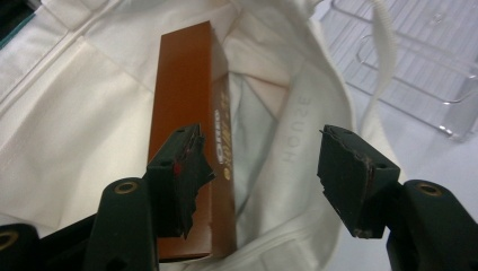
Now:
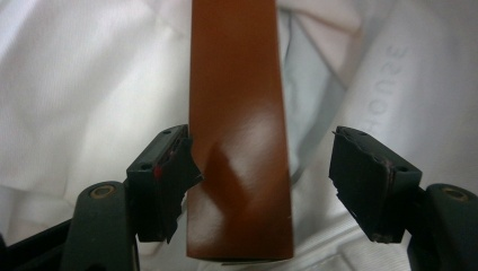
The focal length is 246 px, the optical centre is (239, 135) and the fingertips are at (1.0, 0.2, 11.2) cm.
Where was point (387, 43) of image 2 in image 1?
[298, 94]
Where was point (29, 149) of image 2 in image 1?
[34, 187]
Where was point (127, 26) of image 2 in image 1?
[116, 93]
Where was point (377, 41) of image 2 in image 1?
[292, 92]
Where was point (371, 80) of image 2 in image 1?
[288, 122]
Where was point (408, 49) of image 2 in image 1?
[312, 98]
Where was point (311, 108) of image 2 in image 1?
[259, 147]
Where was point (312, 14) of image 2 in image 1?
[254, 76]
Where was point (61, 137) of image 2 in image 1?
[60, 178]
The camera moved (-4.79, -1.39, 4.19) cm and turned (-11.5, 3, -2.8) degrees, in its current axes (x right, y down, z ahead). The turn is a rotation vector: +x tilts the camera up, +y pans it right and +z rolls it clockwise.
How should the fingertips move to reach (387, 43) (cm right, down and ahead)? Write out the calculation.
Same point in image 1: (298, 94)
Lens distortion: small
Corrected for the turn = (298, 94) rotated by (11.5, -3, 2.8) degrees = (291, 44)
Parallax in x = 291 - 387 = -96 px
Pixels from centre = 291 - 239 = 52 px
Depth = (focal length × move right - pixels from centre × move ahead) / parallax = (246 × (-4.79) - 52 × 4.19) / (-96) = (-1178.34 - 217.88) / (-96) = -1396.22 / (-96) = 14.5 cm
Right of the camera = (x - centre x) × depth / focal length = (387 - 239) × 14.5 / 246 = 8.7 cm
Down from the camera = (y - centre y) × depth / focal length = (43 - 135) × 14.5 / 246 = -5.4 cm
Offset = (right, down, depth) - fingertips = (8.7, -5.4, 14.5) - (1.0, 0.2, 11.2) = (7.7, -5.6, 3.3) cm
If I closed now, would that point be between the fingertips? no
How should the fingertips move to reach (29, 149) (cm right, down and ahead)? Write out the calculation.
Same point in image 1: (34, 187)
Lens distortion: small
Corrected for the turn = (34, 187) rotated by (11.5, -3, 2.8) degrees = (14, 128)
Parallax in y = 128 - 149 = -21 px
Pixels from centre = 128 - 135 = -7 px
Depth = (focal length × move down - pixels from centre × move ahead) / parallax = (246 × (-1.39) - (-7) × 4.19) / (-21) = (-341.94 - (-29.33)) / (-21) = -312.61 / (-21) = 14.9 cm
Right of the camera ≈ -12.9 cm
Down from the camera ≈ 0.9 cm
Offset = (right, down, depth) - fingertips = (-12.9, 0.9, 14.9) - (1.0, 0.2, 11.2) = (-13.9, 0.7, 3.7) cm
If I closed now, would that point be between the fingertips? no
